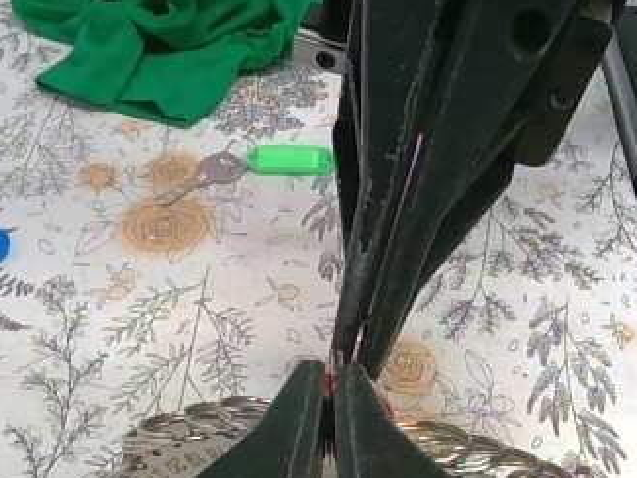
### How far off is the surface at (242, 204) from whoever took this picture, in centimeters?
38.5 cm

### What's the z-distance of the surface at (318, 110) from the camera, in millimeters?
444 mm

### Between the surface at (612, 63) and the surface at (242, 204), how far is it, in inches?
9.9 in

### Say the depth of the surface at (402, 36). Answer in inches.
5.9 in

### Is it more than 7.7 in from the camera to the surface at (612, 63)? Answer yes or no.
yes

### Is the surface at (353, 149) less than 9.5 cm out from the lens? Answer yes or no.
no

